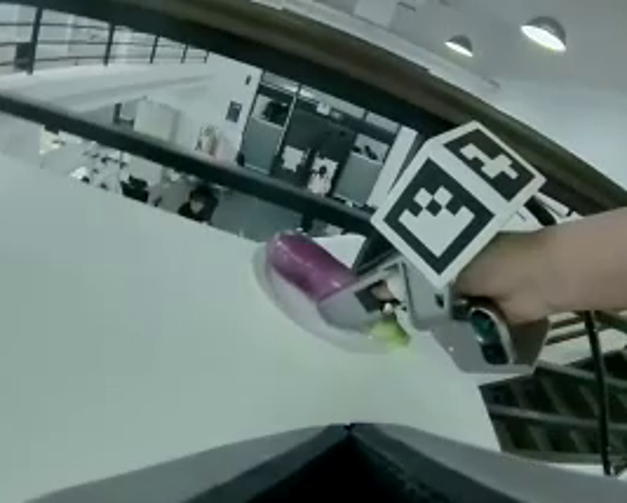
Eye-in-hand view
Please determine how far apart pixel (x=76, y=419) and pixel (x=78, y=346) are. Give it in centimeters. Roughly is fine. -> roughly 6 cm
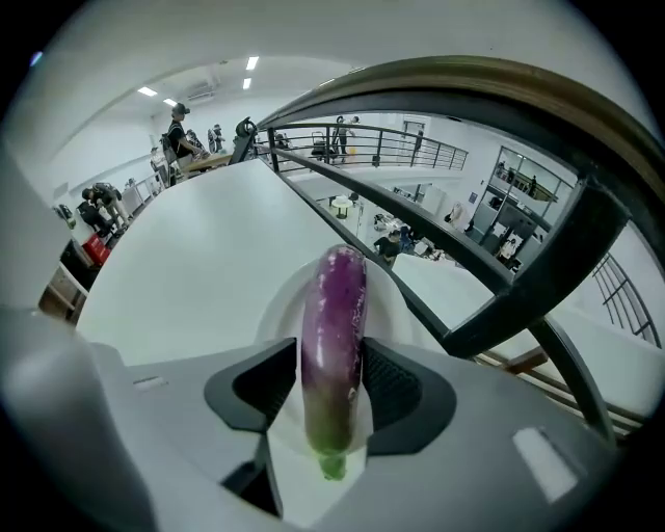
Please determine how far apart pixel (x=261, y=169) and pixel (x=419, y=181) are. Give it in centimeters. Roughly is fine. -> roughly 535 cm
